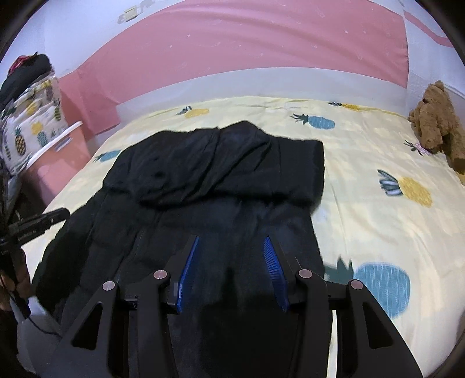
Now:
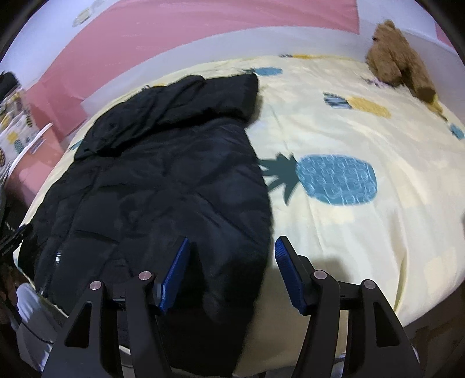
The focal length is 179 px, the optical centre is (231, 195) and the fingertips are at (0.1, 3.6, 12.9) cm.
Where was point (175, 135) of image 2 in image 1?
[235, 214]
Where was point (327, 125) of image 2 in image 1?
[382, 222]
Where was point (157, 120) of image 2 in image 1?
[214, 186]
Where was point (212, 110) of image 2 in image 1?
[283, 196]
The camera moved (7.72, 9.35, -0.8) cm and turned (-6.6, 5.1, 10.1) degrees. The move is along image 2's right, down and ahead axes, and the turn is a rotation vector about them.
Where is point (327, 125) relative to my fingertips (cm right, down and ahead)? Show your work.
Match in image 1: (382, 222)
Lens distortion: too large to triangulate
Depth ≈ 25.4 cm
Right of the camera ≈ 16.3 cm
Down from the camera ≈ -11.7 cm
From the fingertips = (right, down, depth) − fingertips = (16.3, -11.7, 25.4) − (0.1, 3.6, 12.9) = (16.2, -15.3, 12.5) cm
Between the fingers? no
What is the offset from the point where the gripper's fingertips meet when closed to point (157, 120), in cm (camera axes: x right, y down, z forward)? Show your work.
Match in image 1: (214, 186)
Lens distortion: too large to triangulate
Depth ≈ 27.7 cm
Right of the camera ≈ -13.1 cm
Down from the camera ≈ -13.1 cm
From the fingertips = (right, down, depth) − fingertips = (-13.1, -13.1, 27.7) − (0.1, 3.6, 12.9) = (-13.2, -16.7, 14.8) cm
Between the fingers? no
